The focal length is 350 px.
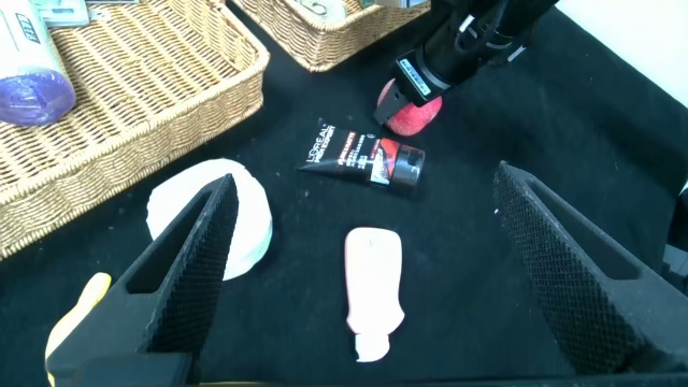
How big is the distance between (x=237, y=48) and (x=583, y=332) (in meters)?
0.383

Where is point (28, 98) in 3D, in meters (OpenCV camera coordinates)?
(-0.256, -0.078, 0.285)

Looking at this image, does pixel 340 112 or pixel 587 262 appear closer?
pixel 587 262

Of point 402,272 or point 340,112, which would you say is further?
point 340,112

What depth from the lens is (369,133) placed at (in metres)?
0.419

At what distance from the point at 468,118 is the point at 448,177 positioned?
0.108 meters

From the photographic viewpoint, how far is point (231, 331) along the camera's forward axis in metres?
0.288

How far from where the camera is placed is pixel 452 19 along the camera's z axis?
0.981ft

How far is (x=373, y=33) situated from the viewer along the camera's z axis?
1.554 ft

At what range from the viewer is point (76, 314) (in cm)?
25.1

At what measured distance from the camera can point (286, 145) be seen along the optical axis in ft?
1.254

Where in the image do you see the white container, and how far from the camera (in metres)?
(252,220), 0.298 metres

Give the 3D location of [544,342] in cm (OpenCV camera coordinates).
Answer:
(21.0, 15.2, 34.9)

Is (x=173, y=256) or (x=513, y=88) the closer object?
(x=173, y=256)

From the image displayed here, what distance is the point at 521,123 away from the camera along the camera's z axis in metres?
0.495

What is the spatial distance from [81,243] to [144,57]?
21.2 centimetres

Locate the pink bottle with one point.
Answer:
(372, 282)

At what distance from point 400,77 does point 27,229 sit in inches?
13.34

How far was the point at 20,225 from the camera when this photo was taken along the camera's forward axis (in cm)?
26.0
